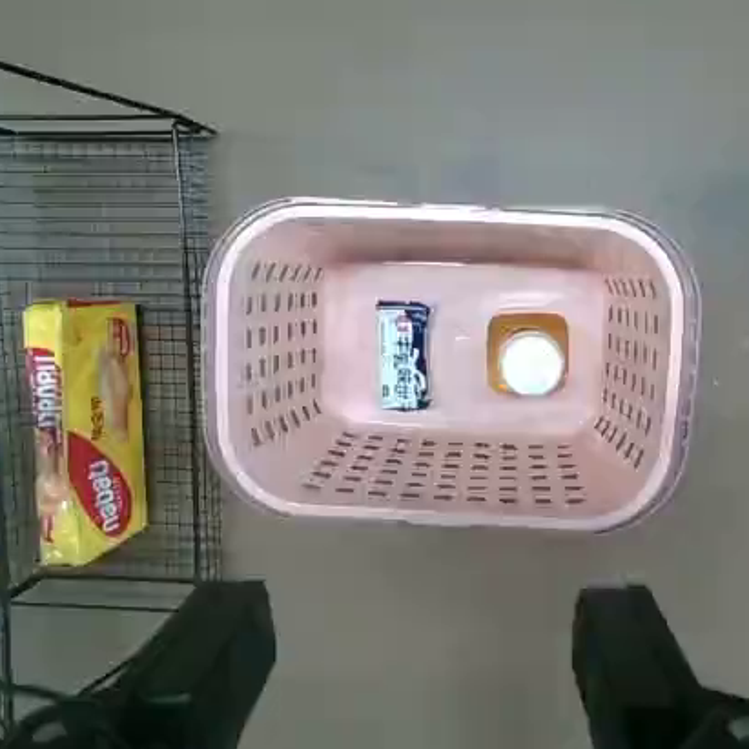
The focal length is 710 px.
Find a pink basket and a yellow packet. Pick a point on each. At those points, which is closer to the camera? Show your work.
Pink basket: pixel (434, 217), depth ≈ 42.0 cm
Yellow packet: pixel (84, 427), depth ≈ 54.2 cm
Depths: 42.0 < 54.2
Answer: pink basket
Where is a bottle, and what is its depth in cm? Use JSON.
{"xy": [529, 361], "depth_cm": 43.1}
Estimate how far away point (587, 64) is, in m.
0.563
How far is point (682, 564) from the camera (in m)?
0.615
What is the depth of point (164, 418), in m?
0.616
